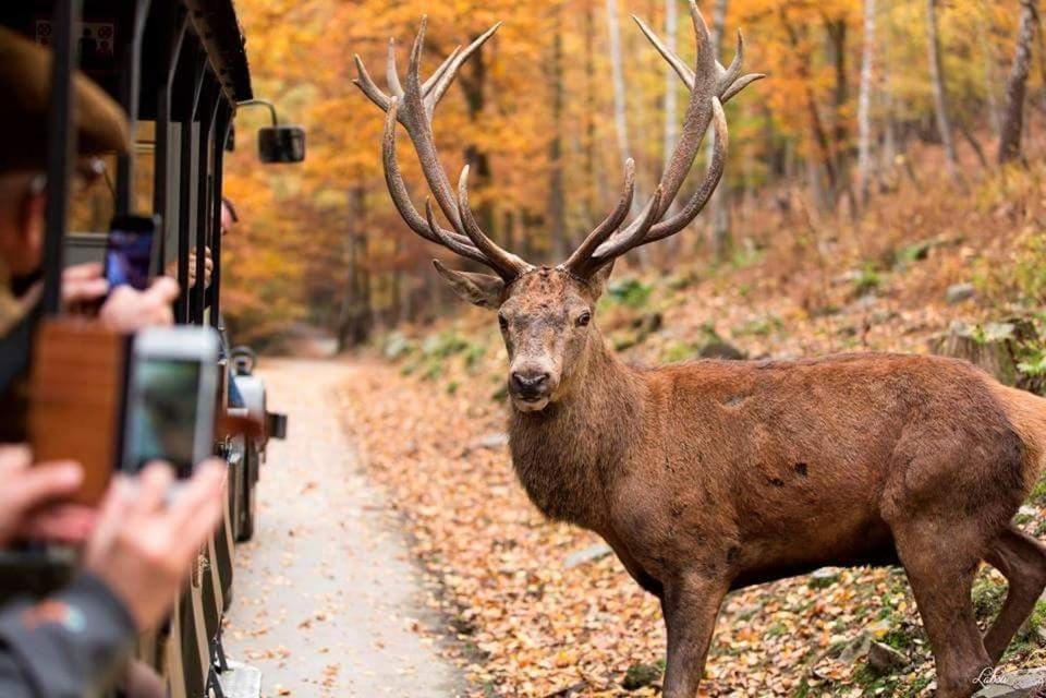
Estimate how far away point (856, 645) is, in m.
6.74
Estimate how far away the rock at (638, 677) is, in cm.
732.8
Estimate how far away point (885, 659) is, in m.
6.36
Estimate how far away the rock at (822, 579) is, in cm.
809.4
